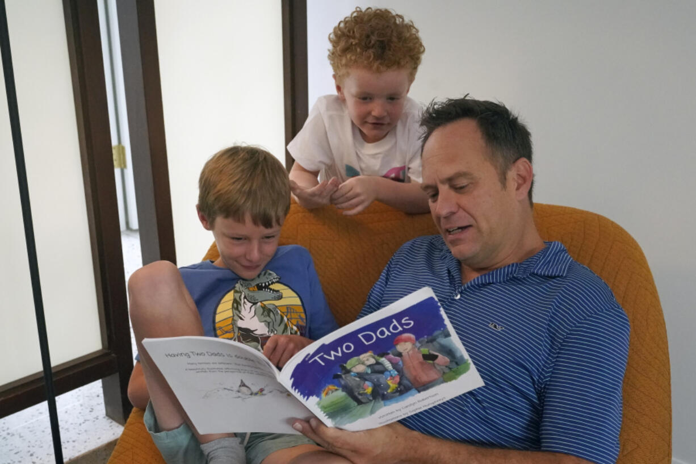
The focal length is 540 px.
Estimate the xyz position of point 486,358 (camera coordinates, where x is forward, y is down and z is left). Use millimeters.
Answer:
(1073, 253, -278)

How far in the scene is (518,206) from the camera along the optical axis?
1.18 meters

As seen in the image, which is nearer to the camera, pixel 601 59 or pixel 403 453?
pixel 403 453

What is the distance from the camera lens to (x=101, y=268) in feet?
6.61

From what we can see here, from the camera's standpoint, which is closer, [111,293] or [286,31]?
[111,293]

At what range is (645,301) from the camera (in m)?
1.16

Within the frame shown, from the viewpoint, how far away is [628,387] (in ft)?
3.52

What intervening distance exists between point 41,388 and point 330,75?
1764mm

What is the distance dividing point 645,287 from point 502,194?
0.39 meters

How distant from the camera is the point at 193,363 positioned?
0.88 m

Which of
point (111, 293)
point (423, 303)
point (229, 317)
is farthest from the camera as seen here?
point (111, 293)

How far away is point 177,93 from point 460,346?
1766mm

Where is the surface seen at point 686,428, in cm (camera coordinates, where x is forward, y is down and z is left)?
(179, 66, -113)

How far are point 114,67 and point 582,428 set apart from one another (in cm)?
383

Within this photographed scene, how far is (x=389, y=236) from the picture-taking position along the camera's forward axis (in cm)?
154

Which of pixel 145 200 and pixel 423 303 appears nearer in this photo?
pixel 423 303

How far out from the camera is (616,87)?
68.1 inches

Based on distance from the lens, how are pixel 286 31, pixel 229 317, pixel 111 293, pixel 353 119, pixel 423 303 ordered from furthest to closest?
pixel 286 31 > pixel 111 293 > pixel 353 119 > pixel 229 317 > pixel 423 303

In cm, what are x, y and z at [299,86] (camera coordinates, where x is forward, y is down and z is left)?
(257, -70, 23)

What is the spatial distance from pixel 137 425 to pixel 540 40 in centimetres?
173

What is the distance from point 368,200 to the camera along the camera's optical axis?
1424 millimetres

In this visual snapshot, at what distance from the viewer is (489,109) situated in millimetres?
1189

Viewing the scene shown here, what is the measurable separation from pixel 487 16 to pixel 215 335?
152 centimetres
